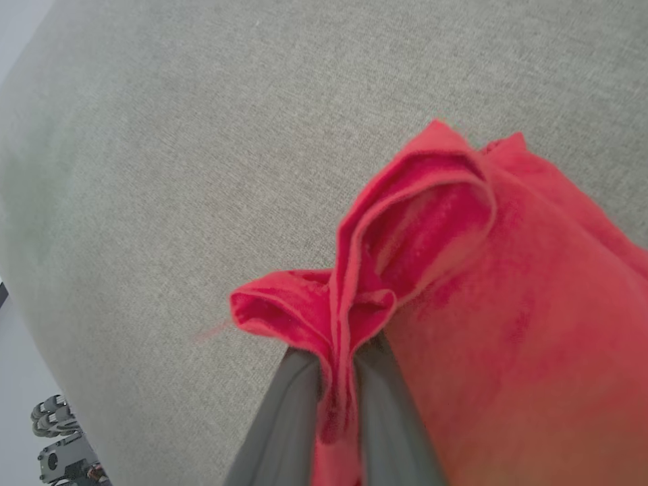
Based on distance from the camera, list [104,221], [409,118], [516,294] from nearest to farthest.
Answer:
[516,294] → [409,118] → [104,221]

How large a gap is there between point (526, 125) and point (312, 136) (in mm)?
99

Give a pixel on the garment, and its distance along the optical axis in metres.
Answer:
(511, 304), 0.111 metres

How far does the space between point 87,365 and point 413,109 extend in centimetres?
24.3

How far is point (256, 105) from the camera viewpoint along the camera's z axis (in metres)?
0.192

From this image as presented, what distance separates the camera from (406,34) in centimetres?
17.0

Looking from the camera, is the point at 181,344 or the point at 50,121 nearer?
the point at 181,344

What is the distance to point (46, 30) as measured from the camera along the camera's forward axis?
0.336 metres

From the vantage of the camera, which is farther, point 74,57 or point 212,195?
point 74,57

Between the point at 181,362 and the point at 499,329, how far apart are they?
15.3 centimetres

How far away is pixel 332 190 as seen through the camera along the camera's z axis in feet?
0.527

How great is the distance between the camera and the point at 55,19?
336 mm

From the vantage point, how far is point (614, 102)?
0.418ft

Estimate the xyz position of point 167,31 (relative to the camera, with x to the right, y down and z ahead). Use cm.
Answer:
(-11.8, -15.8, 24.6)

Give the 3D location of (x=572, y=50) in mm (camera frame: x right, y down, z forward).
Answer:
(110, -85, 139)

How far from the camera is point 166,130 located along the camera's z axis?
21.5cm

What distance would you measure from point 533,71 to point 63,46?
1.285ft

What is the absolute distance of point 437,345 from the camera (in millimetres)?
117
